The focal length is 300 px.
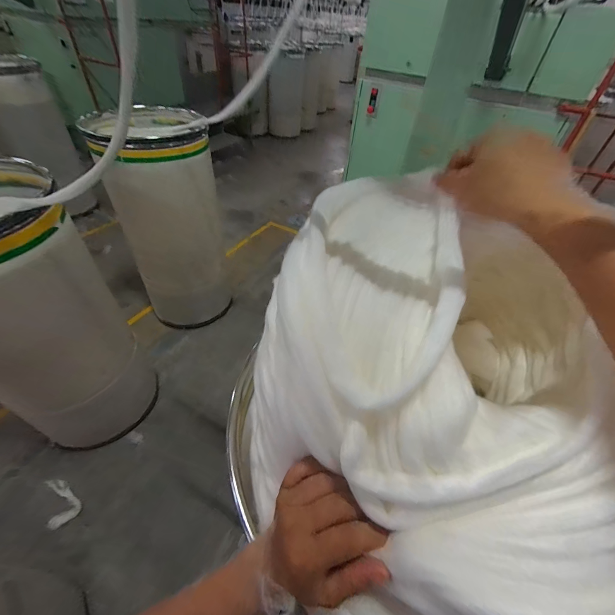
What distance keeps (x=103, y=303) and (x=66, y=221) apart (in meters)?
0.621

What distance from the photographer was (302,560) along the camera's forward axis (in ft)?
0.701

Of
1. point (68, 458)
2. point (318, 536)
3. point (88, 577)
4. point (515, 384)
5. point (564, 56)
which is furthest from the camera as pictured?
point (564, 56)

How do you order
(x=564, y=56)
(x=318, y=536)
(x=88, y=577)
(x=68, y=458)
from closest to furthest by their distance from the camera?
(x=318, y=536) < (x=88, y=577) < (x=68, y=458) < (x=564, y=56)

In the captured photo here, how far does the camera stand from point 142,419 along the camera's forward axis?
1435 millimetres

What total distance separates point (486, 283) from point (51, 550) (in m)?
1.651

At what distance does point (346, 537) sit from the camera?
0.713 ft

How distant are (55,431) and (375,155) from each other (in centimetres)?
238.3

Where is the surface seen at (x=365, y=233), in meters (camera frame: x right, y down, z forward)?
(0.056, -0.072, 0.292)

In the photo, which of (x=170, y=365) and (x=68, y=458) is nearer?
(x=68, y=458)

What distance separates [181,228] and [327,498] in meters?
1.658

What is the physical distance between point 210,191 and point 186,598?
1603mm

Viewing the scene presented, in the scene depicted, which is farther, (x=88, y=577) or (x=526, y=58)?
(x=526, y=58)

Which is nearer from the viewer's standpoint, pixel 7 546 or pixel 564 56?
pixel 7 546

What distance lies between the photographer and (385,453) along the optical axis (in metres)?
0.218

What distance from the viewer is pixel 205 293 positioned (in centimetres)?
184.1

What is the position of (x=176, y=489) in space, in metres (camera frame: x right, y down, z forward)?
(-0.560, 0.776, 1.276)

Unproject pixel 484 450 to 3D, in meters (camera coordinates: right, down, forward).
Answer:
(0.118, 0.096, 0.200)

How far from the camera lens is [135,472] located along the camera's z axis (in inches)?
51.66

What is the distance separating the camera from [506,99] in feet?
5.385

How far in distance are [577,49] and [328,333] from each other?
211.7cm

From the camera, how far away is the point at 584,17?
4.347ft

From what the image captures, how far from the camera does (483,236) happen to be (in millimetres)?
337
